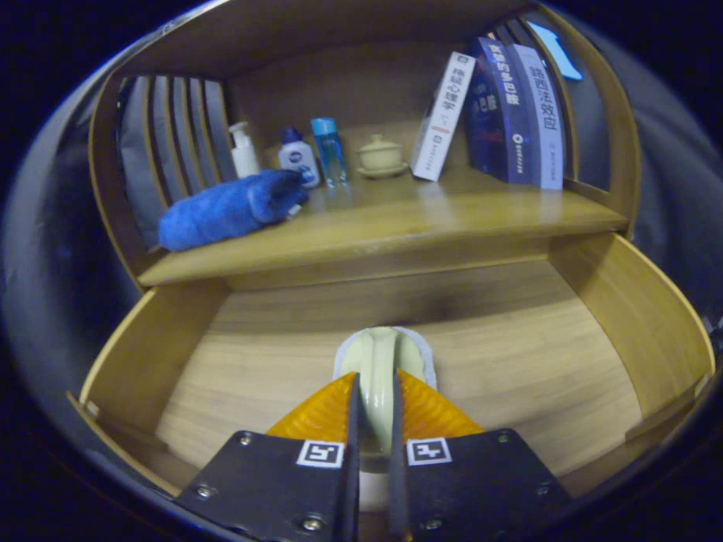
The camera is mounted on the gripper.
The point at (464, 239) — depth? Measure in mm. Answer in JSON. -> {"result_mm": 170}
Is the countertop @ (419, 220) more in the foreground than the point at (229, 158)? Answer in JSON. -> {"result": true}
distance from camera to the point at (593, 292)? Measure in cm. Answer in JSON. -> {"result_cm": 19}
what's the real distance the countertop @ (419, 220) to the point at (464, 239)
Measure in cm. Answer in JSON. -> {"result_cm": 4}
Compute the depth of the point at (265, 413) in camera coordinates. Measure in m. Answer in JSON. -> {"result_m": 0.18}
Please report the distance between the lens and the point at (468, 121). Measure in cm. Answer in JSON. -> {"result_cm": 34}
